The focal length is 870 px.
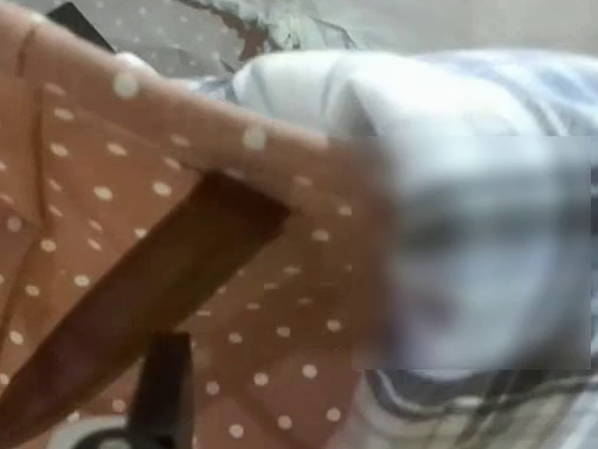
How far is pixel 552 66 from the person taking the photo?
0.586 ft

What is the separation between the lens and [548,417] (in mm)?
183

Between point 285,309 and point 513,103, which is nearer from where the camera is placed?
point 513,103

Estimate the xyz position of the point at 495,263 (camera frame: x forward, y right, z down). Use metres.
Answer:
(0.163, 0.037, 0.007)

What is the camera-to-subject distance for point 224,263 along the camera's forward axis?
185 millimetres

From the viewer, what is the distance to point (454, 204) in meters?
0.159

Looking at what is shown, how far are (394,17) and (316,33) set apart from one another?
0.047 m

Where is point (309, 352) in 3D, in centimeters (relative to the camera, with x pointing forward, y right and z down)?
(21.1, 0.3, 3.1)

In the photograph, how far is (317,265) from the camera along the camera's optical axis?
19.3 cm

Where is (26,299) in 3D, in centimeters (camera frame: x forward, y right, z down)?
(26.1, -8.3, 2.3)

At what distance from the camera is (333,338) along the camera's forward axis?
0.206 metres

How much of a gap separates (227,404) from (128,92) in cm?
9.3

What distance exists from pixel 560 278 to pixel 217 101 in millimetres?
75

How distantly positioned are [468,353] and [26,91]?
4.11 inches

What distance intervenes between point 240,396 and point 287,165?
76mm

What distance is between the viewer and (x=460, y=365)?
17.0 cm

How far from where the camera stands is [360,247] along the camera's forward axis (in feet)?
0.604

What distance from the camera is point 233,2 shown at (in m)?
0.504

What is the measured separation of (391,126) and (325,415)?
0.292 feet
